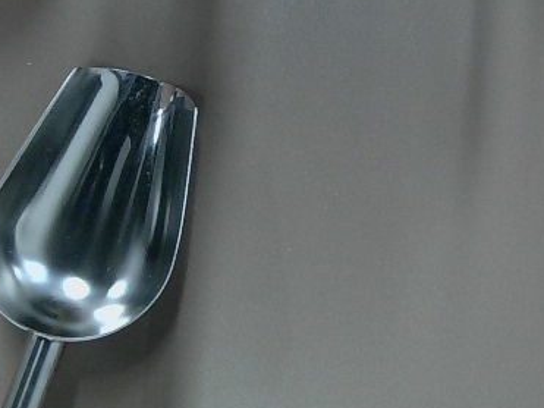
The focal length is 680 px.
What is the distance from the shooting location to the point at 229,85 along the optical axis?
368mm

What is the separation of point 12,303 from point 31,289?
0.034 feet

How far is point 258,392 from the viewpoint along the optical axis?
35.9cm

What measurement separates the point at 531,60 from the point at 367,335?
6.69 inches

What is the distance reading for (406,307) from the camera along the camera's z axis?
0.359m

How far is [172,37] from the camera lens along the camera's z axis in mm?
370

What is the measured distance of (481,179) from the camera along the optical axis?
359mm

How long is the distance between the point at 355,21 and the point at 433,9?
0.138ft

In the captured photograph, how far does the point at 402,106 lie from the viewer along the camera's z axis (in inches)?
14.35

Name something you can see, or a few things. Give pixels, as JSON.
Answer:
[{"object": "metal scoop", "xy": [91, 222]}]

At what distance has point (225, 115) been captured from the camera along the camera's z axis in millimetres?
367

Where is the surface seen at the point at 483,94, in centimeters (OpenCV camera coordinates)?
(11.2, -5.8, 36.1)

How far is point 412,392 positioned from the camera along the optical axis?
0.356m

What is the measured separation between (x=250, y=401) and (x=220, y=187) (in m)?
0.116

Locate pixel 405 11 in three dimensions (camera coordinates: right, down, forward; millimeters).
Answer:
(72, -103, 366)
